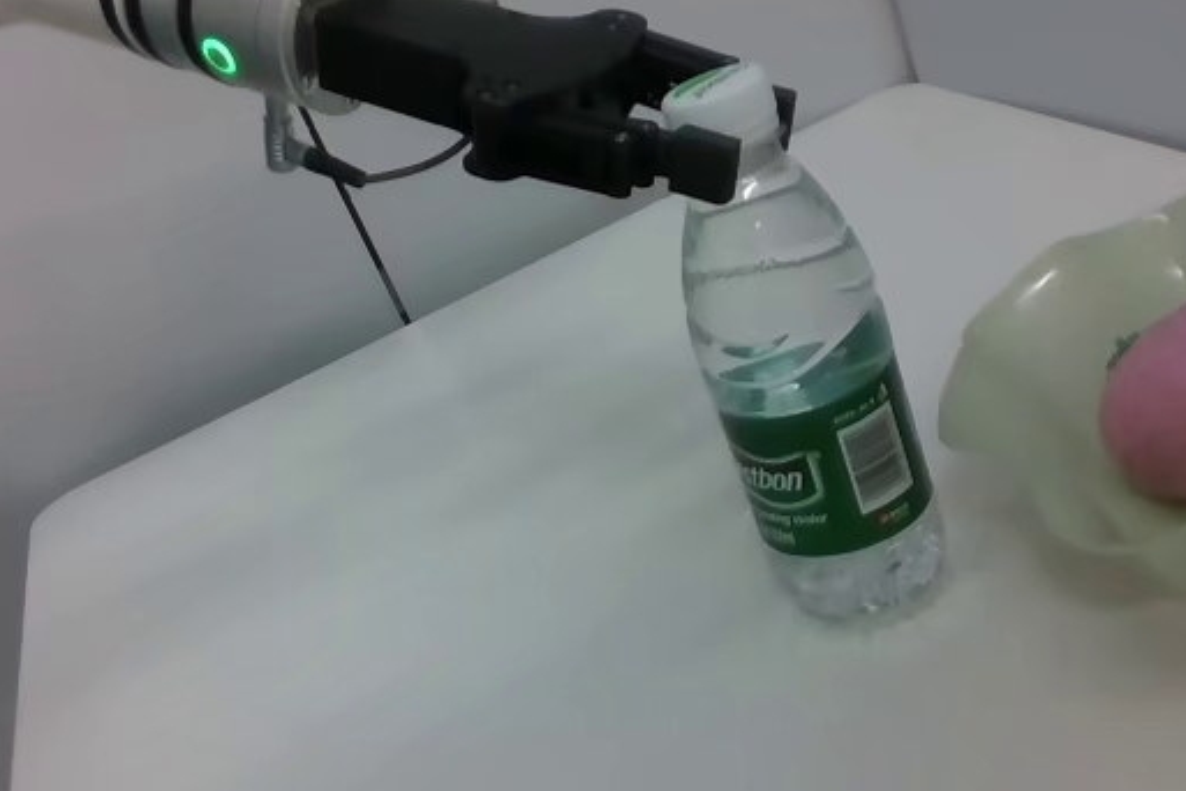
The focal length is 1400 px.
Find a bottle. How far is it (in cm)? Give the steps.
Pixel: (787, 320)
Edge pixels: (704, 373), (883, 313)
Apparent span = sqrt((883 - 704)^2 + (373 - 313)^2) = 189 px
Physical span: about 5.7 cm
Depth = focal length * physical span / apparent span = 1400 * 5.7 / 189 = 42.2 cm
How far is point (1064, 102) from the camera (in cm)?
74.6
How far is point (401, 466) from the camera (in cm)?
68.9
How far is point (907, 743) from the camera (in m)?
0.413
